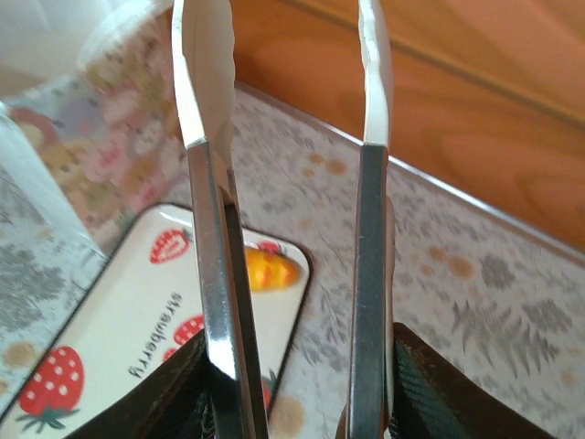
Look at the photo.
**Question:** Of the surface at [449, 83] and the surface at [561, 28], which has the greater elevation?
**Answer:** The surface at [561, 28].

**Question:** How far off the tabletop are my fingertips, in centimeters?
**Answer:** Approx. 36.7 centimeters.

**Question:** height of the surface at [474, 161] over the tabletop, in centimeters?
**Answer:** Approx. 5.2 centimeters.

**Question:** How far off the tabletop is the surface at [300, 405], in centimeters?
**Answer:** Approx. 0.0 centimeters.

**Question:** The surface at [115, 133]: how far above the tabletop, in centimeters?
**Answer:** Approx. 17.5 centimeters.

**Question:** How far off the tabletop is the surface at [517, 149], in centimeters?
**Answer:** Approx. 10.4 centimeters.

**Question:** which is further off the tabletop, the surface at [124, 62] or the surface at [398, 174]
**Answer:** The surface at [124, 62].

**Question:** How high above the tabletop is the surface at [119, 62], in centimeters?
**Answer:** Approx. 24.6 centimeters.

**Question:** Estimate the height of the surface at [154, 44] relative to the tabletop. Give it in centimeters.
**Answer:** Approx. 23.7 centimeters.

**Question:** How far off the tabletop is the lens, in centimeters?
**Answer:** Approx. 46.4 centimeters.

